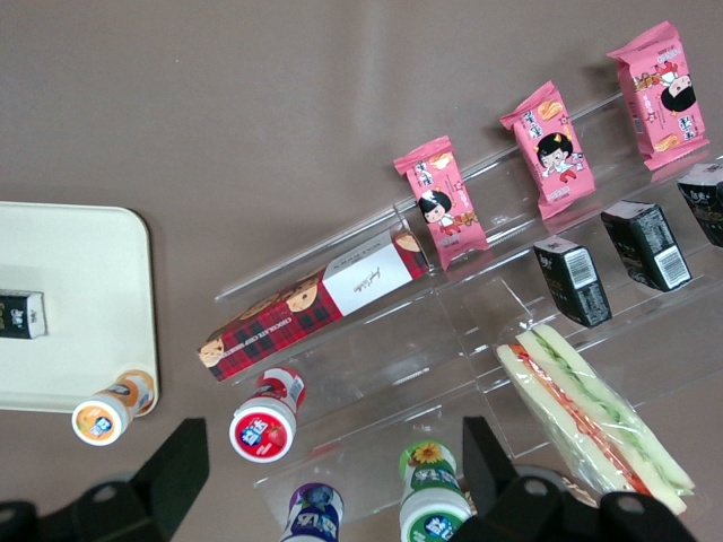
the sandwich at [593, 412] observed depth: 310 millimetres
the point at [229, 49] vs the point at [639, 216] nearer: the point at [639, 216]
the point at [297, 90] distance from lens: 471 millimetres
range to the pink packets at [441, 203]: 428 millimetres
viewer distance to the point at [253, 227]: 505 millimetres
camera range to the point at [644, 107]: 402 millimetres
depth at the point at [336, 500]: 393 millimetres
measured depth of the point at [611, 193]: 452 millimetres
